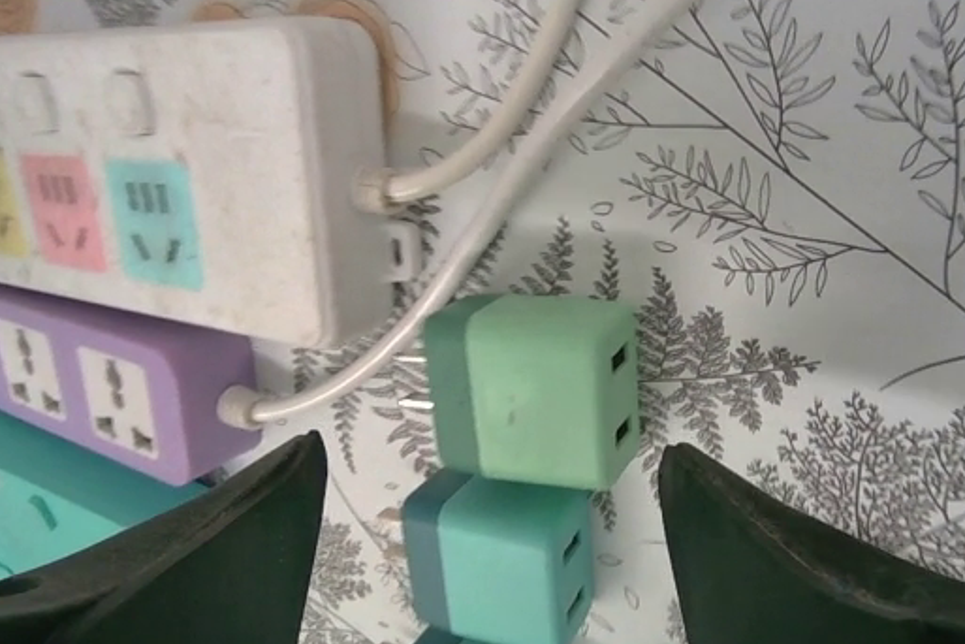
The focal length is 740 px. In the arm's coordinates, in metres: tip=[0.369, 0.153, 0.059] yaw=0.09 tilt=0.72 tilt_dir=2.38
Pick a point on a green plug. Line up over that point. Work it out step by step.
Green plug: at (533, 392)
Spot straight below the gripper: (537, 420)
Gap right in the picture: about 0.000 m
Gap up in the picture: about 0.006 m
Picture right, in the arm's axes = (cos(yaw), sin(yaw)) = (cos(0.09), sin(0.09)) = (0.996, 0.090)
Picture up, in the arm's axes = (-sin(yaw), cos(yaw)) = (-0.090, 0.996)
Move = gap right * picture right + gap up * picture up = 0.000 * (0.996, 0.090) + 0.006 * (-0.090, 0.996) = (-0.001, 0.006) m
New position = tip + move = (0.369, 0.153) + (-0.001, 0.006) = (0.368, 0.159) m
Length of the move = sqrt((-0.001)^2 + 0.006^2) = 0.006 m
Lined up before moving (within 0.02 m)? 0.006 < 0.02, so yes
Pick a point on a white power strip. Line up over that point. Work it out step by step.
White power strip: at (142, 176)
Spot straight below the gripper: (537, 420)
Gap right in the picture: about -0.116 m
Gap up in the picture: about 0.048 m
Picture right, in the arm's axes = (cos(yaw), sin(yaw)) = (cos(0.09), sin(0.09)) = (0.996, 0.090)
Picture up, in the arm's axes = (-sin(yaw), cos(yaw)) = (-0.090, 0.996)
Move = gap right * picture right + gap up * picture up = -0.116 * (0.996, 0.090) + 0.048 * (-0.090, 0.996) = (-0.120, 0.037) m
New position = tip + move = (0.369, 0.153) + (-0.120, 0.037) = (0.249, 0.190) m
Length of the move = sqrt((-0.120)^2 + 0.037^2) = 0.126 m
Lined up before moving (within 0.02 m)? 0.126 >= 0.02, so no
